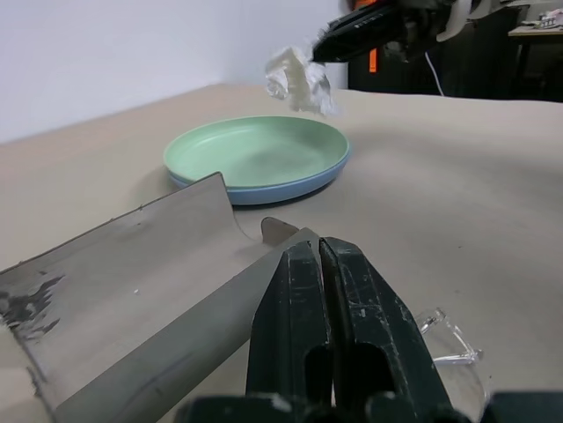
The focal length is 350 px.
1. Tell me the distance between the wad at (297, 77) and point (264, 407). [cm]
27.2 centimetres
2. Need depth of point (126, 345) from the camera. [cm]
18.5 centimetres
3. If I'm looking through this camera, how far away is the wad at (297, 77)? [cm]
28.3 centimetres
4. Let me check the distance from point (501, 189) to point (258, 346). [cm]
31.1 centimetres
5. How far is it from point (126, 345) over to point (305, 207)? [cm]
16.8 centimetres
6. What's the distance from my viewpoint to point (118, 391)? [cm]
12.8 centimetres
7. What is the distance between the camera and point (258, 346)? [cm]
6.3 centimetres
